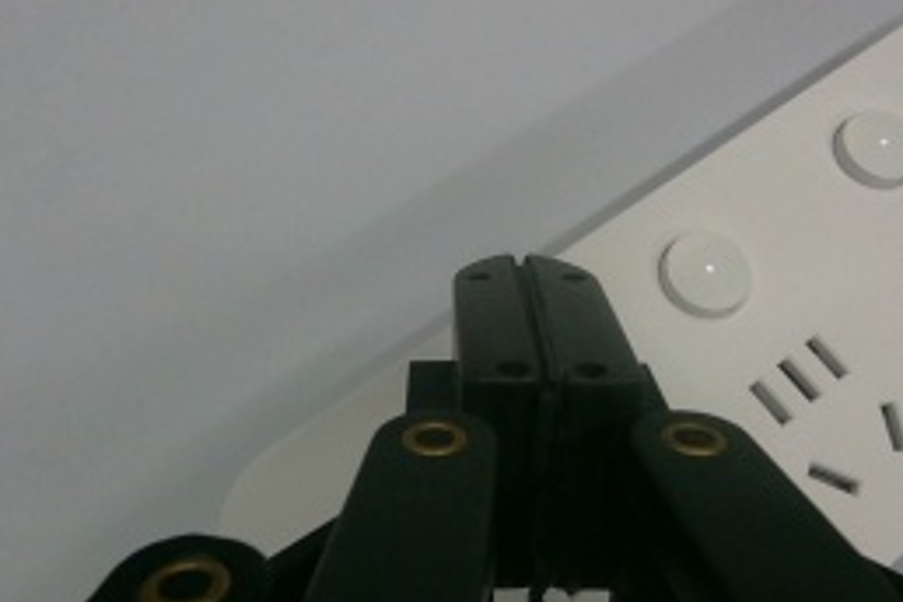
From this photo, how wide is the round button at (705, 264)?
About 0.014 m
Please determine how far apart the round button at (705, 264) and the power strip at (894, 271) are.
About 0.033 m
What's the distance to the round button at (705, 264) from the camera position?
About 0.123 m
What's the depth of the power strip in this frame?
About 0.126 m
